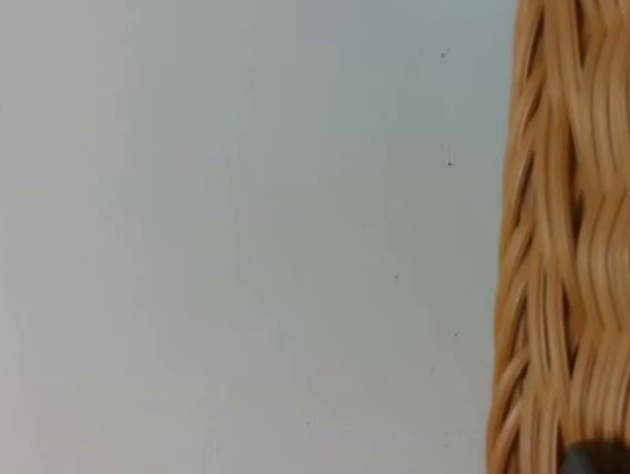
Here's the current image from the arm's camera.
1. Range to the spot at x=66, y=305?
25.1cm
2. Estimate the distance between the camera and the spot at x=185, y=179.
26.8cm
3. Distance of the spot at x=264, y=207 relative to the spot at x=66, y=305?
6.7cm
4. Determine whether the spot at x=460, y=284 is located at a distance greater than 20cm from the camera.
yes
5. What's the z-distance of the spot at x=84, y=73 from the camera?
27.0cm
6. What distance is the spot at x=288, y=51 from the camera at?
28.8cm
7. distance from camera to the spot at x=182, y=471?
24.5cm
